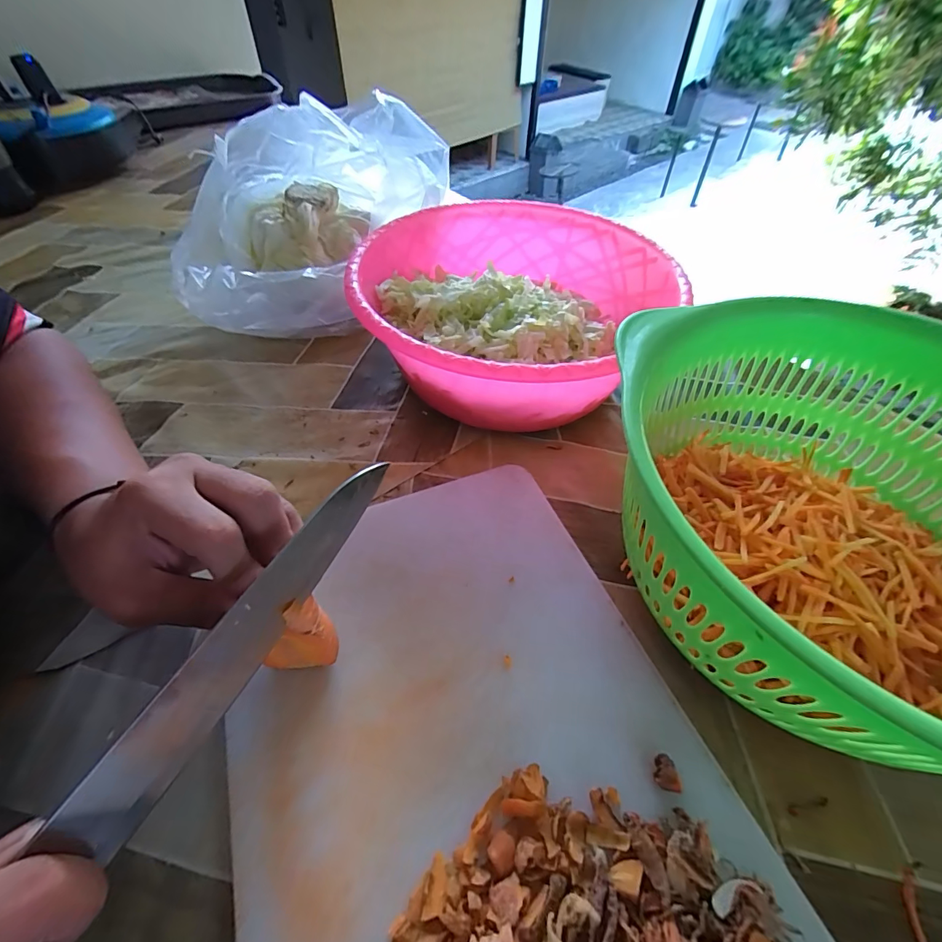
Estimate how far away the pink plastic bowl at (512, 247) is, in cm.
35.1
